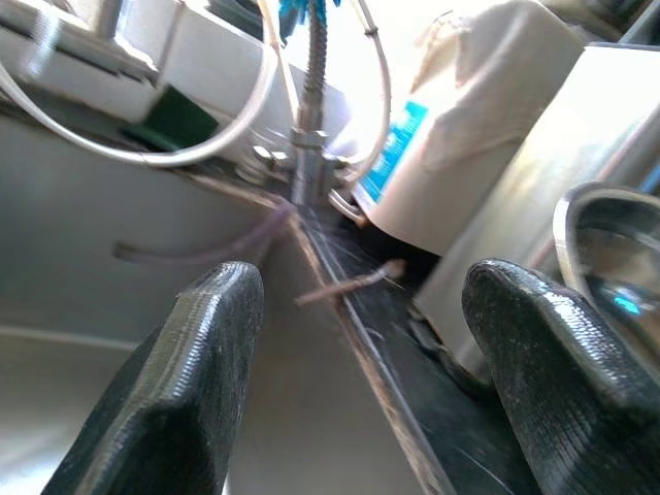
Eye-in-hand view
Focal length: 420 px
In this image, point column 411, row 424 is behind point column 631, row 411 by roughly 16.4 cm.
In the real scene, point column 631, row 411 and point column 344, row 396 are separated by 22.7 cm, point to point.
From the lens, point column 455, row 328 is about 28.5 cm away.
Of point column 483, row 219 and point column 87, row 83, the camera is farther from point column 87, row 83.
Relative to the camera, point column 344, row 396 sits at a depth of 26.5 cm.
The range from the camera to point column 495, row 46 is 33.4 cm.
